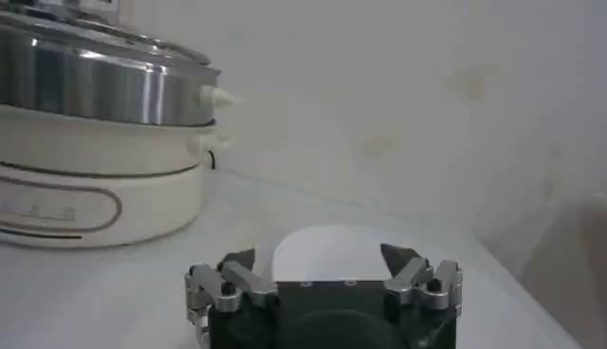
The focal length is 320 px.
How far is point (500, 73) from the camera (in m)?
0.61
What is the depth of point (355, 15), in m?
0.63
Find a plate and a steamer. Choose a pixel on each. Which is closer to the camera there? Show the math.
Plate: at (322, 248), depth ~ 45.6 cm
Steamer: at (95, 91), depth ~ 30.8 cm
Depths: 30.8 < 45.6
Closer: steamer
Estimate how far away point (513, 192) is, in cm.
66.1
